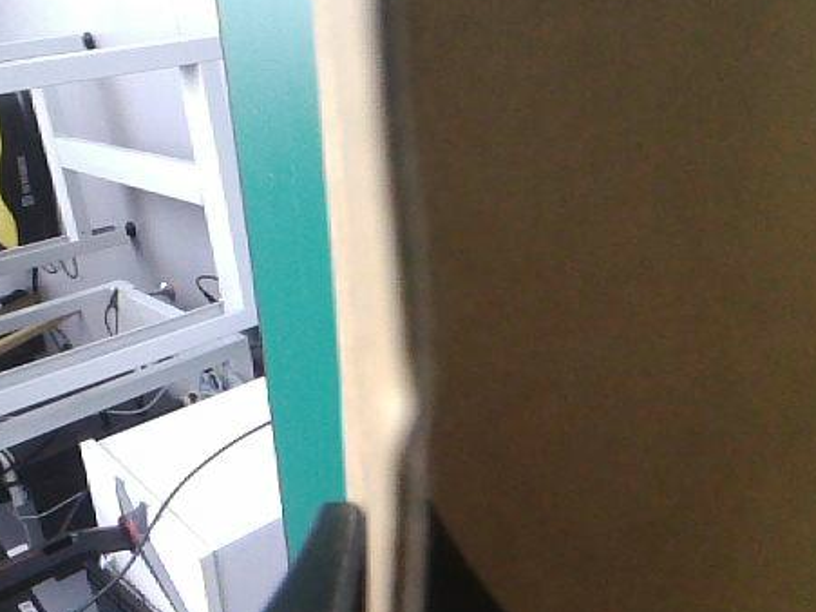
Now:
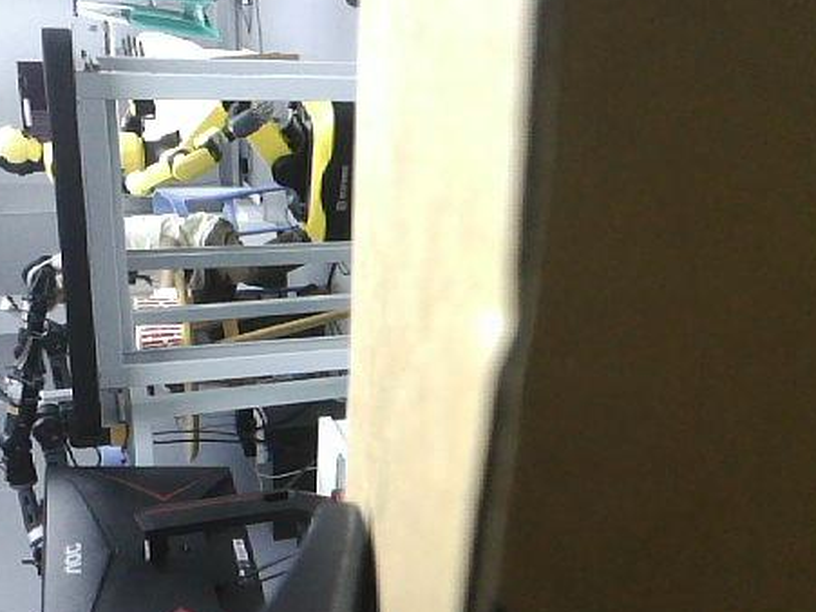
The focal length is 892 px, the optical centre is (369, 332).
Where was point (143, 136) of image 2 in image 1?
out of view
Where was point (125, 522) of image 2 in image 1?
out of view
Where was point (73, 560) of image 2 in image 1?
out of view
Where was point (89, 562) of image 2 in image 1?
out of view
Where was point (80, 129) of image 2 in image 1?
out of view
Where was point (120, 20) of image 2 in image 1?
out of view
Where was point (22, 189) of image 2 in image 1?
out of view
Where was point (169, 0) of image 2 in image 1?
out of view
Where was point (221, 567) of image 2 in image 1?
out of view
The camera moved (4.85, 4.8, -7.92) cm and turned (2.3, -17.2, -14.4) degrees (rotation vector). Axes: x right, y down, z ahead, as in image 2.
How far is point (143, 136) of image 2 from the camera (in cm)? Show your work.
Same point in image 1: out of view, so can't triangulate
Estimated depth ≈ 256.3 cm
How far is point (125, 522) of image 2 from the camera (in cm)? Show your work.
Same point in image 1: out of view, so can't triangulate
Estimated depth ≈ 251.5 cm
